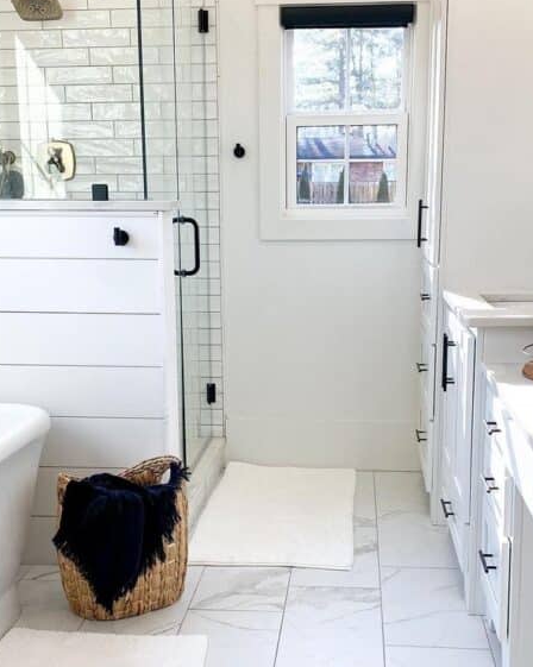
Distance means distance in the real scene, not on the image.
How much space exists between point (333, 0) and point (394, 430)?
190 cm

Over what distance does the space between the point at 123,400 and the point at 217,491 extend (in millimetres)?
977

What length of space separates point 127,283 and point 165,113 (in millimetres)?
748

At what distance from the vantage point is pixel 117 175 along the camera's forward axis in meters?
3.20

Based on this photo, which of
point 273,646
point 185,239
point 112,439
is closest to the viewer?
point 273,646

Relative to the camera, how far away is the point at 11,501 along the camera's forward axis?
282cm

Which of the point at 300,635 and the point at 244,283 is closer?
the point at 300,635

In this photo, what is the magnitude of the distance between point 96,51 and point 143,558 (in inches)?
65.4

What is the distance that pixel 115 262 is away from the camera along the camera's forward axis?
3.17 metres

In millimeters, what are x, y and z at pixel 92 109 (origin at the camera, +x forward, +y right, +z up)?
(3185, -579, 741)

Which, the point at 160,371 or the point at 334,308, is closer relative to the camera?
the point at 160,371

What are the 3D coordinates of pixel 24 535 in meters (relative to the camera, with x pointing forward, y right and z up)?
(3.01, -0.77, -0.65)

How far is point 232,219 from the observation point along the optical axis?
4.26 metres

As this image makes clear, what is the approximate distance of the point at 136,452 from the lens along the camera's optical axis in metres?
3.27

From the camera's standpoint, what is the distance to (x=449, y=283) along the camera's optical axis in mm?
3412

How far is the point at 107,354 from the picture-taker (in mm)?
3222

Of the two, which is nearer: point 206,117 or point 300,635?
point 300,635

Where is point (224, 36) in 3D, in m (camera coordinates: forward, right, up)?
(4.15, -0.18, 1.28)

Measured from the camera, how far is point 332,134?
13.9 feet

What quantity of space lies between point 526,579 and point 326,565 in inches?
47.0

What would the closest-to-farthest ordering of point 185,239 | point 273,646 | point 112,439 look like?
1. point 273,646
2. point 112,439
3. point 185,239

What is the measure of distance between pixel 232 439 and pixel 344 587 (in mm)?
1395

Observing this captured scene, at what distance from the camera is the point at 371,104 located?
4.22 metres
